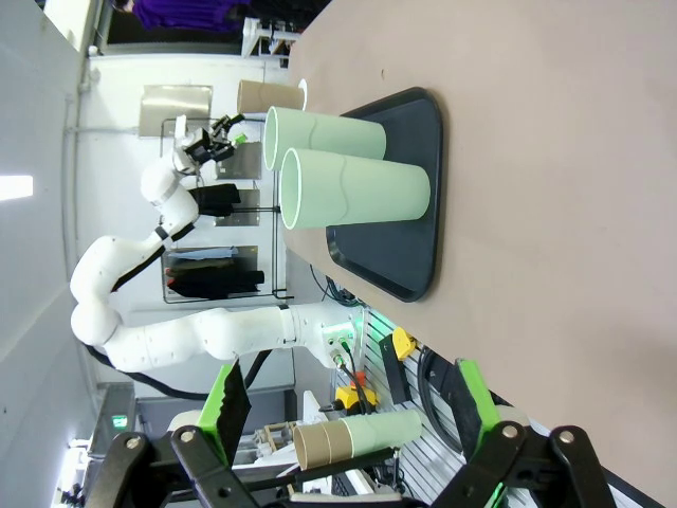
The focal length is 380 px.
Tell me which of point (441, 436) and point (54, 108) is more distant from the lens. point (54, 108)
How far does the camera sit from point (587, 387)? 24.4 centimeters
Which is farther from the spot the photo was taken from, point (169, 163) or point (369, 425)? point (169, 163)
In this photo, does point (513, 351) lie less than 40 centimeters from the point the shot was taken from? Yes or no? yes
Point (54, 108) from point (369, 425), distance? 386.4 centimeters
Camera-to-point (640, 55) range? 17.6 centimeters
